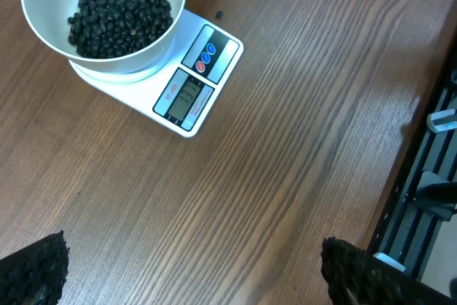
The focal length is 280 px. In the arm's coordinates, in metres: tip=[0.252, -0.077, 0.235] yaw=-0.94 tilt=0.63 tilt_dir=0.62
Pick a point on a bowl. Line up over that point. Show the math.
Bowl: at (40, 34)
Going straight down, the gripper lands at: (199, 215)
Offset right in the picture ≈ -0.154 m
Offset up in the picture ≈ 0.173 m
Picture right, in the arm's axes = (cos(yaw), sin(yaw)) = (cos(-0.94), sin(-0.94)) = (0.590, -0.808)
Picture up, in the arm's axes = (-sin(yaw), cos(yaw)) = (0.808, 0.590)
Move = offset right × picture right + offset up × picture up = -0.154 × (0.590, -0.808) + 0.173 × (0.808, 0.590) = (0.049, 0.227) m
Goal = tip + move = (0.252, -0.077) + (0.049, 0.227) = (0.301, 0.150) m
Length of the move = √(0.049² + 0.227²) = 0.232 m
Already lined up (within 0.02 m)? 0.232 ≥ 0.02, so no
